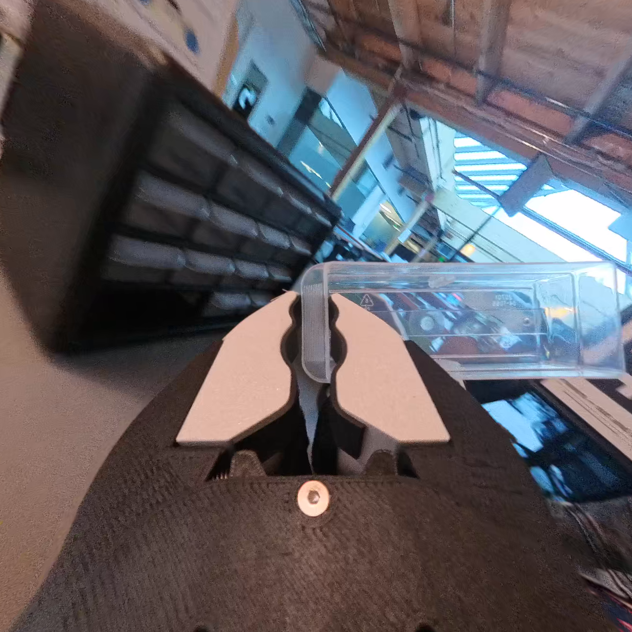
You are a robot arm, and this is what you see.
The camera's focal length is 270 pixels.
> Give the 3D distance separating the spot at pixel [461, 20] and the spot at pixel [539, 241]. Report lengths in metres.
3.358
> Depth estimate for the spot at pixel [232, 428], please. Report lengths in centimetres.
6.6
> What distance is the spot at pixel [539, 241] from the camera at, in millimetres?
4535
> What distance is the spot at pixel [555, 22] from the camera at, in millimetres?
2486
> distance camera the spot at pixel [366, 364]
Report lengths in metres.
0.085
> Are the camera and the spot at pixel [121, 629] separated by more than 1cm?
Yes
